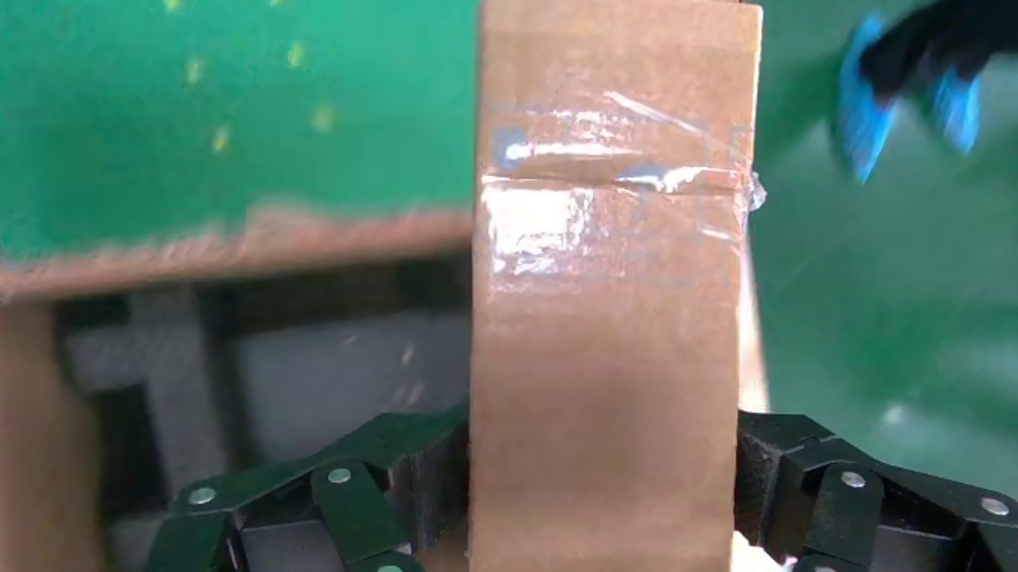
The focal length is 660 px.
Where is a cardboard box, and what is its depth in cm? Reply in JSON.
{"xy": [618, 73], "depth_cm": 11.7}
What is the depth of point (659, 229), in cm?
12.1
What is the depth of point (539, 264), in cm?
12.1
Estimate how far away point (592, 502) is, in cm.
12.7
